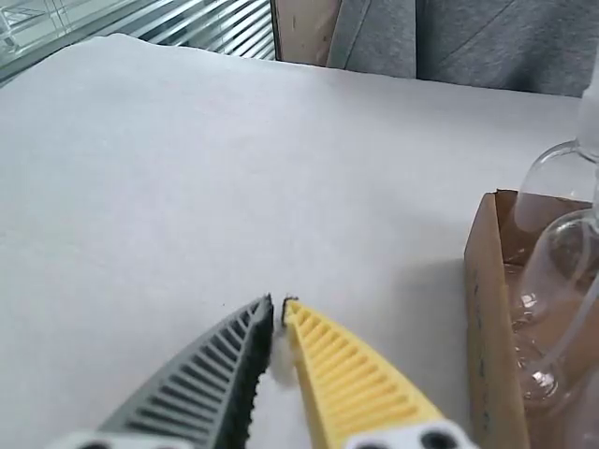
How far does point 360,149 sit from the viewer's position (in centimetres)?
41.9

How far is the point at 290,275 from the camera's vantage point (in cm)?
31.4

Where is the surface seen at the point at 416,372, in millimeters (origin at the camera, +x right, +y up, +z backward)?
(70, -89, -258)

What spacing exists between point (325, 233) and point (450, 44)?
0.998 ft

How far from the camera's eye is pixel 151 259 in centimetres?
33.0

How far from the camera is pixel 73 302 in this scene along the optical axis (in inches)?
12.05

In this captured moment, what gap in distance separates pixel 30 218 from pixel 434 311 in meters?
0.345

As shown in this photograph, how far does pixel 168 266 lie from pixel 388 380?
0.257 metres

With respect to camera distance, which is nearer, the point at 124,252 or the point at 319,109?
the point at 124,252

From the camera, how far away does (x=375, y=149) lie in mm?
418

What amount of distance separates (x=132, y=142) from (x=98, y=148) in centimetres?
3.4

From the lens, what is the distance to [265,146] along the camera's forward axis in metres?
0.429

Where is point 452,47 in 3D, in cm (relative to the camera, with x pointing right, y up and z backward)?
(17.6, 20.8, -49.3)

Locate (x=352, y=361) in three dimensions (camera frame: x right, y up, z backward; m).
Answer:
(0.013, -0.034, -0.108)

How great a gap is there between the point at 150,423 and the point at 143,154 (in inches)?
15.05

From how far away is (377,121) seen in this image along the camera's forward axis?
451mm

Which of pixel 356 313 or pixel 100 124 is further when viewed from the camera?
pixel 100 124

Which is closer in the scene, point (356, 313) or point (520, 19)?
point (356, 313)

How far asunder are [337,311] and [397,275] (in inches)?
2.17

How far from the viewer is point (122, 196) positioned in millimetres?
384

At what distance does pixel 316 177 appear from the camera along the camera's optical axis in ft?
1.285
